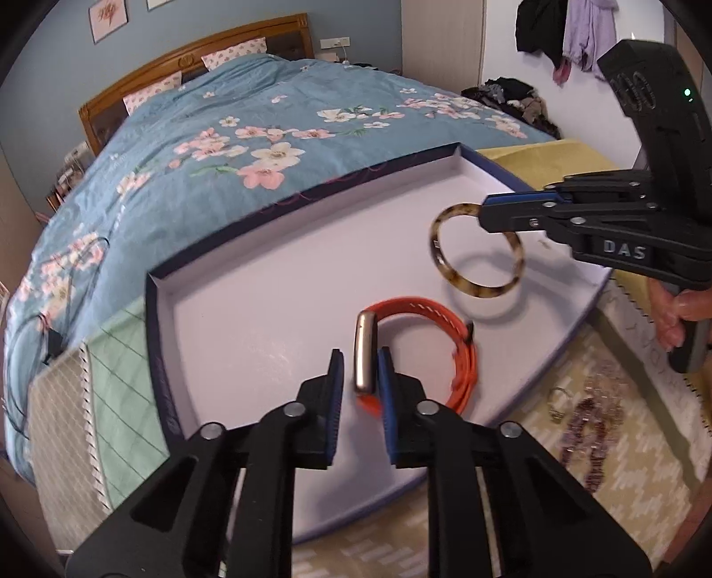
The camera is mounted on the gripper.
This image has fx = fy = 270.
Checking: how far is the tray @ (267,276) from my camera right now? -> 0.184 metres from the camera.
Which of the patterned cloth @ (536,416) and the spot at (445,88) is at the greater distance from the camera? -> The spot at (445,88) sits farther back.
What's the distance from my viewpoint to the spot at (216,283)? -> Roughly 0.182 metres.
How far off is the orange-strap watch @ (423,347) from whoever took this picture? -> Depth: 0.148 metres.
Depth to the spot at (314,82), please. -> Around 0.899 metres.
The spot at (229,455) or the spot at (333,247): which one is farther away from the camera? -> the spot at (333,247)
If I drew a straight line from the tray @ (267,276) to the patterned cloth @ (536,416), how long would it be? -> It's about 0.193 metres.
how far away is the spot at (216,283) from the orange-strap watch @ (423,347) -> Roughly 0.149 metres in a straight line.
